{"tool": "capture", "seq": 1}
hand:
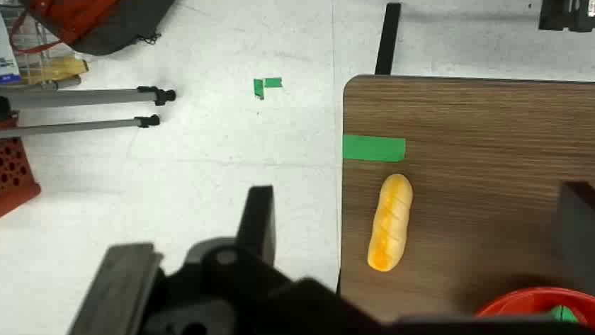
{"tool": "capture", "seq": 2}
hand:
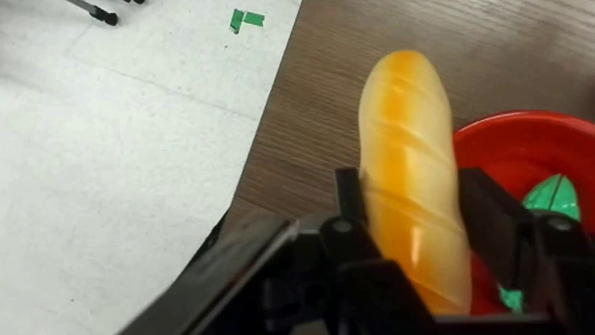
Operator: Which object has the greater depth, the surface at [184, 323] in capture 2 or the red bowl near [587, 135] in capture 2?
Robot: The red bowl near [587, 135] in capture 2 sits farther back.
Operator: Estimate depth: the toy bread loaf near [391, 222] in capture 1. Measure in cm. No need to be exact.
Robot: I'd estimate 49 cm.
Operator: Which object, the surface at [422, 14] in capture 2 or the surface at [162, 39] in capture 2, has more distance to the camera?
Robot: The surface at [162, 39] in capture 2 is the more distant one.
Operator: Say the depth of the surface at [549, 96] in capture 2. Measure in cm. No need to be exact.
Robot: 35 cm or so.
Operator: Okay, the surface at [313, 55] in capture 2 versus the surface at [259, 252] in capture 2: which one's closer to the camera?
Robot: The surface at [259, 252] in capture 2, it seems.
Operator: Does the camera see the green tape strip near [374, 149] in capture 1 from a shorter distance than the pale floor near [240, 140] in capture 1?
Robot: Yep.
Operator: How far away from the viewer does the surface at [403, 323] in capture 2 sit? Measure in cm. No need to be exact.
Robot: About 8 cm.
